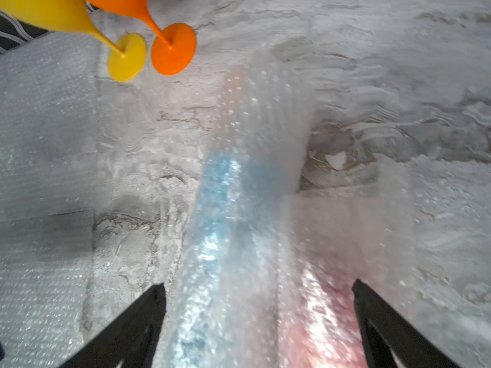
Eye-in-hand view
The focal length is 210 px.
I need the approach-axis distance from the fingertips to the bubble wrap at (34, 256). Reply in plain English.
Answer: The gripper's remaining advance to be level with the bubble wrap at (34, 256) is 0.164 m.
For alignment with the bubble wrap at (34, 256), what lateral step should the arm take? Reply in plain English.
Answer: Measured sideways from the fingers, the position of the bubble wrap at (34, 256) is 0.347 m left.
